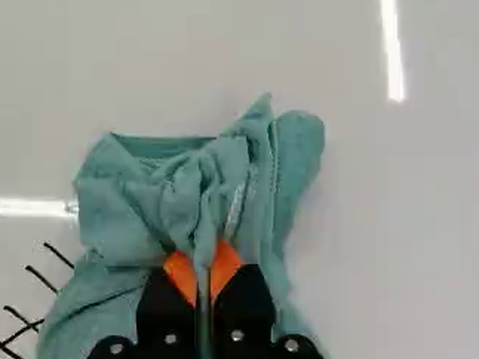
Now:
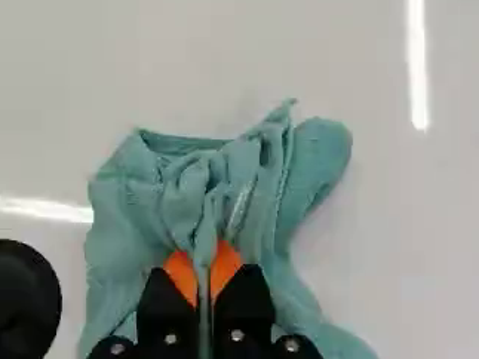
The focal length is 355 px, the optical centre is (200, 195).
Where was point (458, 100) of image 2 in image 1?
[355, 12]
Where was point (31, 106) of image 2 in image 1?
out of view
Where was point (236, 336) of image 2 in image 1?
on the gripper
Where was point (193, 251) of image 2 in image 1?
moved
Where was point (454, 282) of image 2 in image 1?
[349, 167]
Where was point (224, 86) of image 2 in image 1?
[141, 15]
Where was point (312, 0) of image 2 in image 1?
out of view
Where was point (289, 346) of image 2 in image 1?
on the gripper
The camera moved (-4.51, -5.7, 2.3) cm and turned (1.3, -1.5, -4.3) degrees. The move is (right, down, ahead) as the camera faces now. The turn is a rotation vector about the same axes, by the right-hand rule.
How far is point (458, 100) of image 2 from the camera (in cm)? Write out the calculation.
Match in image 1: (355, 12)
Lens distortion: small
With the camera's turn undone = (355, 12) rotated by (-1.3, 1.5, 4.3) degrees = (377, 32)
Shift in x = 377 - 458 = -81 px
Pixels from centre = 377 - 200 = 177 px
Depth = (focal length * move right - pixels from centre * move ahead) / shift = (355 * (-4.51) - 177 * 2.3) / (-81) = (-1601.05 - 407.1) / (-81) = -2008.15 / (-81) = 24.8 cm
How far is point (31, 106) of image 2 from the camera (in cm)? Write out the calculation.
Match in image 1: out of view, so can't triangulate
Estimated depth ~ 25.2 cm
